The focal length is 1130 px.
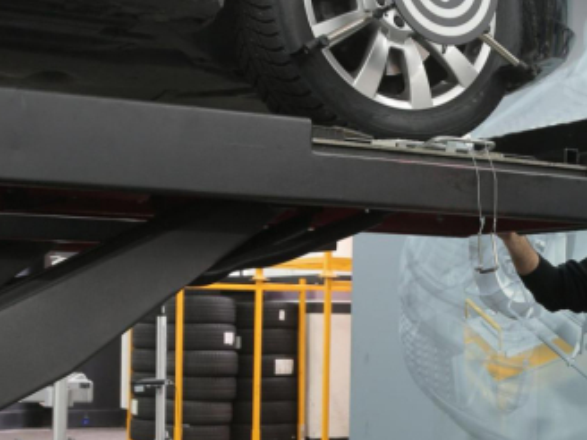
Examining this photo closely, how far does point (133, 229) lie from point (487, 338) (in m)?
4.02

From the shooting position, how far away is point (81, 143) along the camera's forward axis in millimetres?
1437

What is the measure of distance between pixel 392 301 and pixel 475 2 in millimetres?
4203

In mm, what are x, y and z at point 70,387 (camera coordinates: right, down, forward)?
(-1540, 1156, 7735)

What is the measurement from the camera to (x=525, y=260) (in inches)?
98.6

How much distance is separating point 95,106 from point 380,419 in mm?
4977

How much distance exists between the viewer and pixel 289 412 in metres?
8.11

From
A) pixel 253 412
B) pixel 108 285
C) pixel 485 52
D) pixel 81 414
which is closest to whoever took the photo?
pixel 108 285

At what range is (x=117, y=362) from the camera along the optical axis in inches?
412

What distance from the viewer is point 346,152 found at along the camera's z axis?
64.3 inches

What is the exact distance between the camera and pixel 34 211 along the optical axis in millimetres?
2329

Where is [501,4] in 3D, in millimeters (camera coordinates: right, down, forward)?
(412, -427, 2242)

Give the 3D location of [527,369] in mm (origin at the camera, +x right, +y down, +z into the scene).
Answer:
(1076, 689, 5254)

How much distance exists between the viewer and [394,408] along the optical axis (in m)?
6.12

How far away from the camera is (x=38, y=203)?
2.22m

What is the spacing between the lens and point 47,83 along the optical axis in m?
2.38

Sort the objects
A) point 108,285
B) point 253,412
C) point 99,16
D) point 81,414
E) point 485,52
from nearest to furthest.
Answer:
1. point 108,285
2. point 99,16
3. point 485,52
4. point 253,412
5. point 81,414

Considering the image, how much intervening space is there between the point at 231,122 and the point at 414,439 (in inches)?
184

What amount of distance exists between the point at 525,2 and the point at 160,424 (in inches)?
173

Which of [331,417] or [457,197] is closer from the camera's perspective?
[457,197]

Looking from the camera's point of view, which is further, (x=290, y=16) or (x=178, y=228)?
(x=290, y=16)

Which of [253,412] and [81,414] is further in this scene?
[81,414]

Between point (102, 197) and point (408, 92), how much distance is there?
0.62 metres
